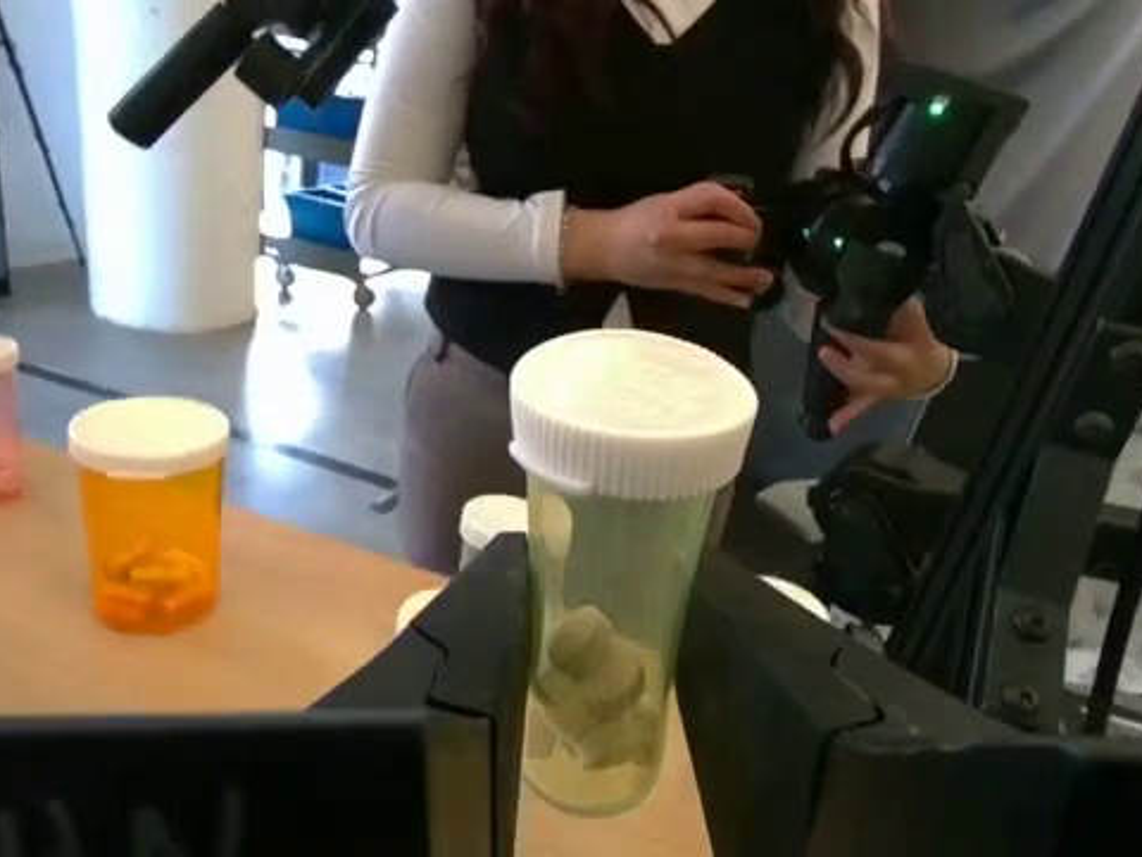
Say the depth of the white cap near (634, 408). Report lengths in inches. Answer in JSON.

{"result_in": 3}

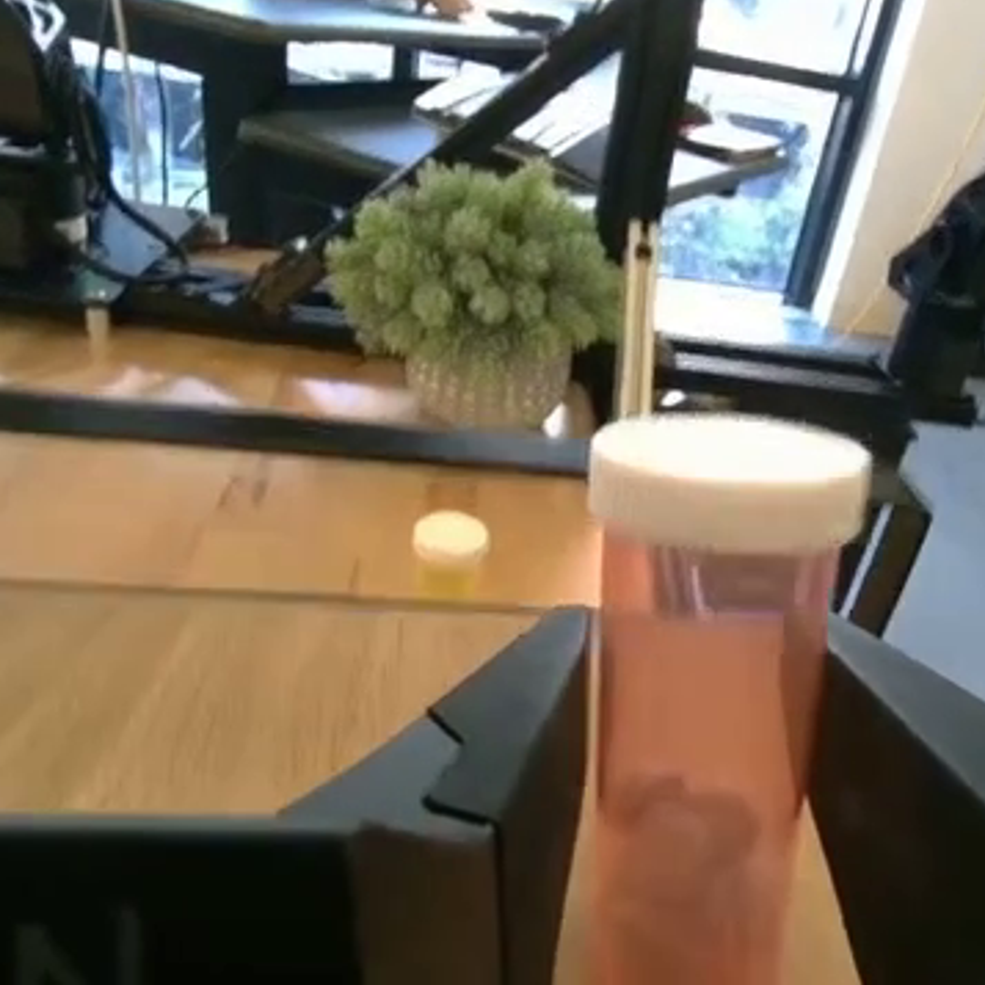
Say the depth of the spiky green plant ball. Report lengths in inches. Answer in JSON.

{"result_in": 18}

